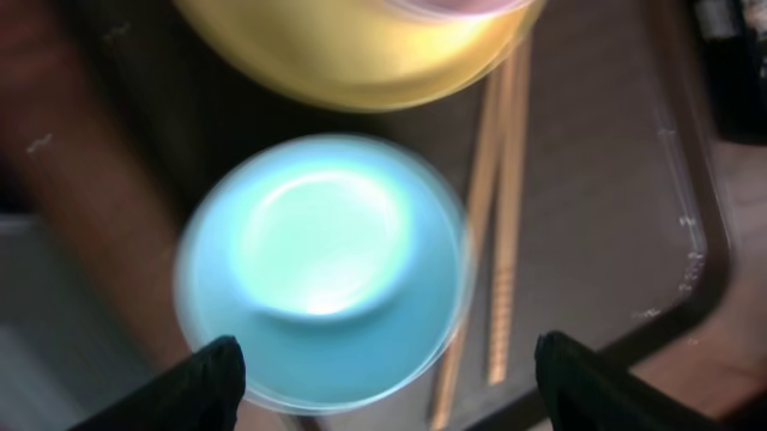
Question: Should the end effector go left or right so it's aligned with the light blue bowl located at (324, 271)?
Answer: Aligning the TCP with the light blue bowl located at (324, 271) requires a shift to the left.

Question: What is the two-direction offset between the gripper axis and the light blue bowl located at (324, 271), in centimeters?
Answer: The sideways and vertical offset from the gripper's axis to the light blue bowl located at (324, 271) is 3 centimeters to the left and 5 centimeters down.

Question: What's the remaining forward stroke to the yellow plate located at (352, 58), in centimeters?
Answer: In the gripper's forward direction, the gap from the tips to the yellow plate located at (352, 58) measures 14 centimeters.

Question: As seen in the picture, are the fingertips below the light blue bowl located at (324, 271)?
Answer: Yes.

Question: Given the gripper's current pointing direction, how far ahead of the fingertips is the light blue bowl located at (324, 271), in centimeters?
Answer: Ignoring sideways offset, the light blue bowl located at (324, 271) is ahead of the fingertips along the approach axis by 11 centimeters.

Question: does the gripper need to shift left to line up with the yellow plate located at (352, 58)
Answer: Yes

